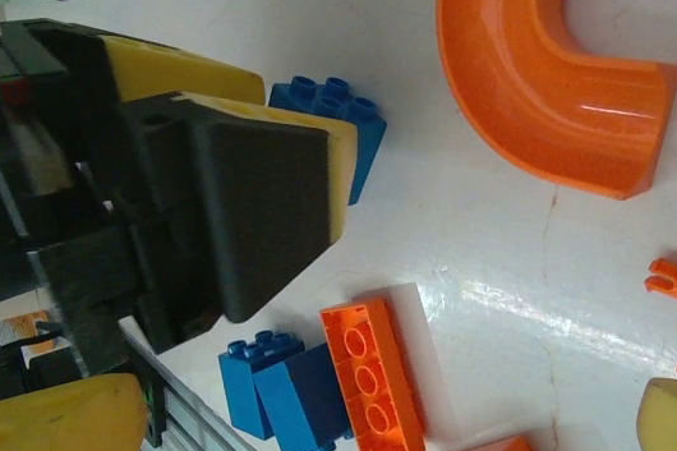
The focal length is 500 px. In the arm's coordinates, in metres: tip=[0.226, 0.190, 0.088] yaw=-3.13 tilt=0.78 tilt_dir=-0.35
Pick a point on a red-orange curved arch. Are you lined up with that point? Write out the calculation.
Red-orange curved arch: at (575, 118)
Where the gripper would land if lowered straight down: (569, 294)
Error right in the picture ≈ 0.002 m
Error up in the picture ≈ 0.051 m
Picture right, in the arm's axes = (cos(yaw), sin(yaw)) = (cos(-3.13), sin(-3.13)) = (-1.000, -0.012)
Picture up, in the arm's axes = (-sin(yaw), cos(yaw)) = (0.012, -1.000)
Move = error right × picture right + error up × picture up = 0.002 × (-1.000, -0.012) + 0.051 × (0.012, -1.000) = (-0.001, -0.051) m
Goal = tip + move = (0.226, 0.190) + (-0.001, -0.051) = (0.225, 0.139) m
Length of the move = √((-0.001)² + (-0.051)²) = 0.051 m
Lined up (within 0.02 m)? 0.051 ≥ 0.02, so no
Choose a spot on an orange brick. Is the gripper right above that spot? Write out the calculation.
Orange brick: at (363, 341)
Where the gripper would land if lowered straight down: (569, 294)
Error right in the picture ≈ -0.082 m
Error up in the picture ≈ -0.041 m
Picture right, in the arm's axes = (cos(yaw), sin(yaw)) = (cos(-3.13), sin(-3.13)) = (-1.000, -0.012)
Picture up, in the arm's axes = (-sin(yaw), cos(yaw)) = (0.012, -1.000)
Move = error right × picture right + error up × picture up = -0.082 × (-1.000, -0.012) + (-0.041) × (0.012, -1.000) = (0.082, 0.042) m
Goal = tip + move = (0.226, 0.190) + (0.082, 0.042) = (0.308, 0.232) m
Length of the move = √(0.082² + 0.042²) = 0.092 m
Lined up (within 0.02 m)? 0.092 ≥ 0.02, so no
